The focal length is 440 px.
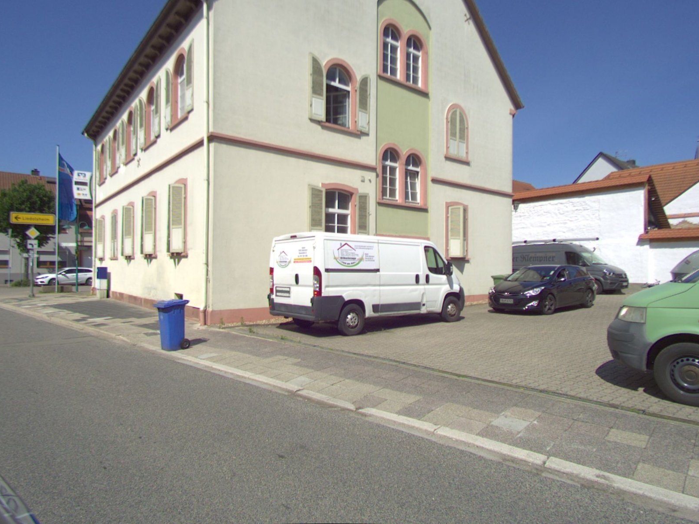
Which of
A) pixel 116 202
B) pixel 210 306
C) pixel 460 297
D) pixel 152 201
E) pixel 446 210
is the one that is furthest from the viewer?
pixel 116 202

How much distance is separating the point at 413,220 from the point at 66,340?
10650mm

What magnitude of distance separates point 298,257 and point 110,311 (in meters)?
9.13

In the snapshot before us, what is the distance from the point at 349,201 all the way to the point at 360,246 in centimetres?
402

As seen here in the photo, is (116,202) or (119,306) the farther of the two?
(116,202)

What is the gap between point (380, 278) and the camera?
32.5 ft

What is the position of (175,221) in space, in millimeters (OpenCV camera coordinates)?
(-4815, -1103, 11918)

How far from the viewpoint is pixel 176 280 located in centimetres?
1224

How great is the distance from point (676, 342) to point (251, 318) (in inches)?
339

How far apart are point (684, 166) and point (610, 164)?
12858mm

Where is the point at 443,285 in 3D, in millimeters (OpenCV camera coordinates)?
(2419, 589, 11386)

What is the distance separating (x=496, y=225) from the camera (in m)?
18.3

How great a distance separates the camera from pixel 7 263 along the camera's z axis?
35636mm

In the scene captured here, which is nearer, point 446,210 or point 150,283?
point 150,283

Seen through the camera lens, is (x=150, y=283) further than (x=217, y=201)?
Yes

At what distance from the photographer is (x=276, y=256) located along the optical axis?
1011 cm

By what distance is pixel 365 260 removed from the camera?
9.65 m

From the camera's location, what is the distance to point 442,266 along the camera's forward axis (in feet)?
37.2

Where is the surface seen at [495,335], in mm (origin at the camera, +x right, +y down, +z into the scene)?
(3110, 1526, 9423)

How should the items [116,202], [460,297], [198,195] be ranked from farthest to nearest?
1. [116,202]
2. [460,297]
3. [198,195]

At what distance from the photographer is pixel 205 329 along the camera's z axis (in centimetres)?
1027

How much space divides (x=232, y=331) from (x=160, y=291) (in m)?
4.76

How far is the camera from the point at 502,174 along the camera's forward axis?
1866 centimetres
